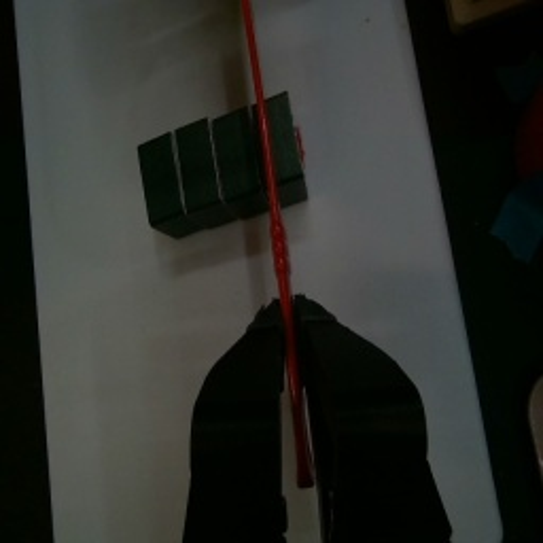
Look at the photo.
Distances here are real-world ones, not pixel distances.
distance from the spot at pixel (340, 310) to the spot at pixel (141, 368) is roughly 0.130 m
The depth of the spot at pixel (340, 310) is 0.195 m.
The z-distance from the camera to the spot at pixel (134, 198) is 0.227 m.
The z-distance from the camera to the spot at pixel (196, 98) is 0.224 m.
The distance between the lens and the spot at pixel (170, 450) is 0.207 m.
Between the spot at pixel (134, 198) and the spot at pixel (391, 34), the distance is 0.185 m.
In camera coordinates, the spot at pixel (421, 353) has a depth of 0.187 m.
